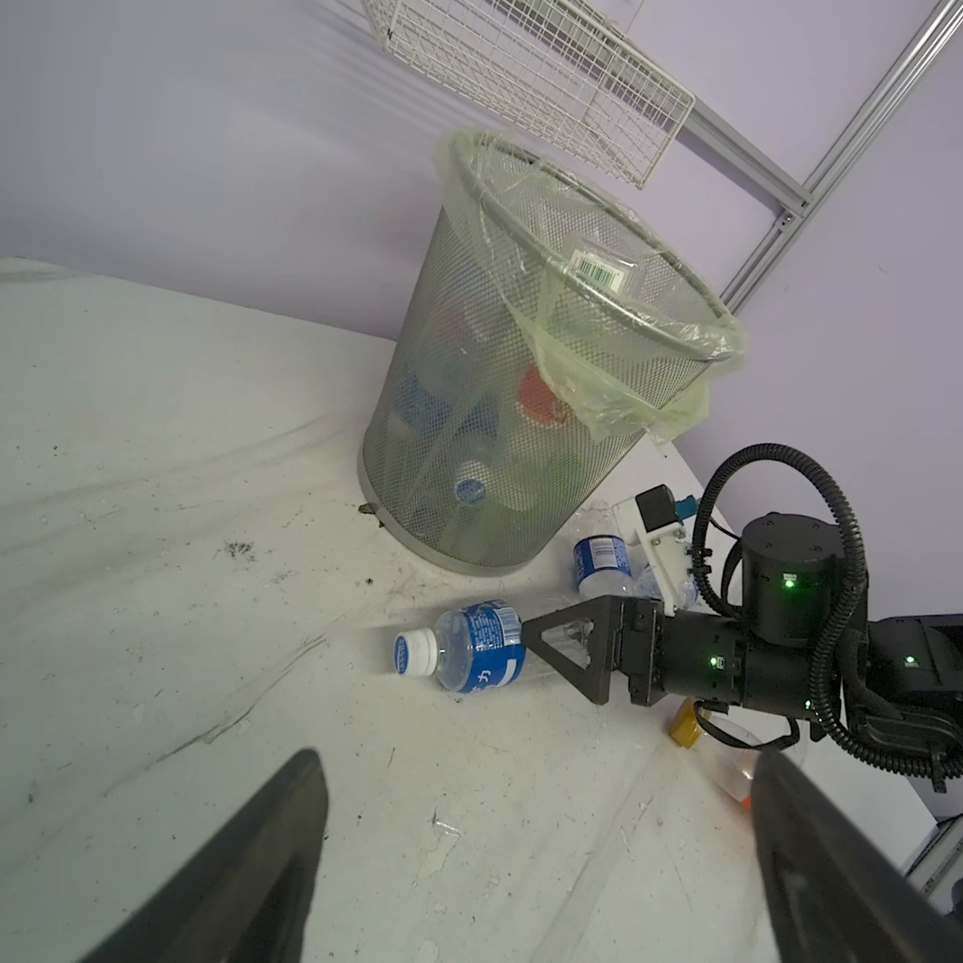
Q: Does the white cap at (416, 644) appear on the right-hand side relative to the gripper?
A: No
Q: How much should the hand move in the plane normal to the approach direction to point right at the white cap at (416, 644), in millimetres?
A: 90 mm to the left, 197 mm down
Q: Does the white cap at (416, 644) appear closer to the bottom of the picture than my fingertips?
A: No
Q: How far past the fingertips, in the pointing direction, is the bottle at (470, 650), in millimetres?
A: 234 mm
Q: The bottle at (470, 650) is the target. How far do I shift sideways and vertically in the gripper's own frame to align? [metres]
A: 0.049 m to the left, 0.193 m down
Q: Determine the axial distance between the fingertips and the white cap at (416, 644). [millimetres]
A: 245 mm
